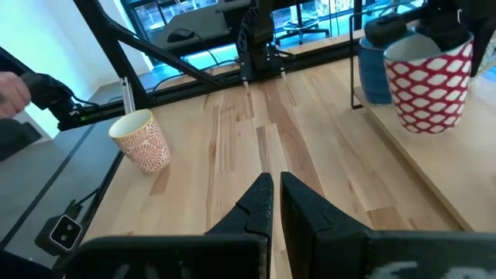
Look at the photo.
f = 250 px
<question>For a time-of-flight sensor at the lens, would the patterned mug located at (136,135) or the red-patterned mug located at (428,73) return its echo later? Answer the red-patterned mug located at (428,73) or the patterned mug located at (136,135).</question>
<answer>the patterned mug</answer>
<question>If an object at the centre and the red-patterned mug located at (428,73) were listed from right to left, would the red-patterned mug located at (428,73) be listed after or before the centre object?</question>
<answer>before</answer>
<question>If someone pokes the left side of the patterned mug located at (136,135) from the camera's perspective, does it slide farther or closer with respect to the red-patterned mug located at (428,73)?</question>
<answer>closer</answer>
<question>If y grows downward from the top of the photo, does the patterned mug located at (136,135) have a smaller y than the red-patterned mug located at (428,73)?</question>
<answer>no</answer>
<question>Reading the photo as a north-up map, which of the red-patterned mug located at (428,73) or the patterned mug located at (136,135) would you reach first when walking in from its northern edge?</question>
<answer>the red-patterned mug</answer>
